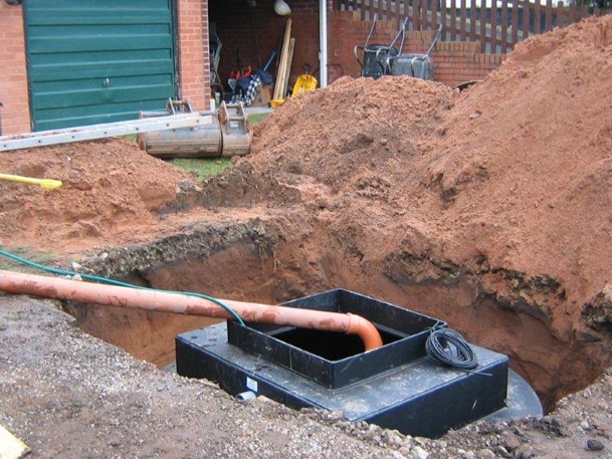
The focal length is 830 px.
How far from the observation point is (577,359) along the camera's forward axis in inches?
221

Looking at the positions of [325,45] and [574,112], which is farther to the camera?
[325,45]

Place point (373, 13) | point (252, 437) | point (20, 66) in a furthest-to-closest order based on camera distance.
1. point (373, 13)
2. point (20, 66)
3. point (252, 437)

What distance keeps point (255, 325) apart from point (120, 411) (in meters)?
1.74

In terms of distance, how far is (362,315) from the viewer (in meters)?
5.76

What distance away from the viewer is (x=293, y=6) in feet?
55.0

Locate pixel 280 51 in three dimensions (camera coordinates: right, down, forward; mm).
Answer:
(-516, -3658, 16971)

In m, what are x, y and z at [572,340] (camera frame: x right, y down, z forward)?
(1.80, 0.76, 5.60)

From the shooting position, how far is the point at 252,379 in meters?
4.60

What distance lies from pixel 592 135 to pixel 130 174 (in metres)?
4.10

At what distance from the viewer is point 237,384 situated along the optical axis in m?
4.75

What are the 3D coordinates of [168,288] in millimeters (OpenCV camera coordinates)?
(-1147, 494, 6880)

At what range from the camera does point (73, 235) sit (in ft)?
22.3

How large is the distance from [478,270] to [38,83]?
7691mm

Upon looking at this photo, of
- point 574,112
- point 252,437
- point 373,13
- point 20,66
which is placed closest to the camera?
point 252,437

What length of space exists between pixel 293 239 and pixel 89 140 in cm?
237

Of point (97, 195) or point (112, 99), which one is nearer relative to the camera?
point (97, 195)

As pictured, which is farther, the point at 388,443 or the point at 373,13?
the point at 373,13

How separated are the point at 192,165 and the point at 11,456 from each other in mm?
6391

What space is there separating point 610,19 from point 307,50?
954 centimetres

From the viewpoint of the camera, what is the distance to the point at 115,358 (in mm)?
4416

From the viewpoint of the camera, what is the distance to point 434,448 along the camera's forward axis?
3.61m

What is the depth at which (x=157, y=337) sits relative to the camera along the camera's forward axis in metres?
6.99
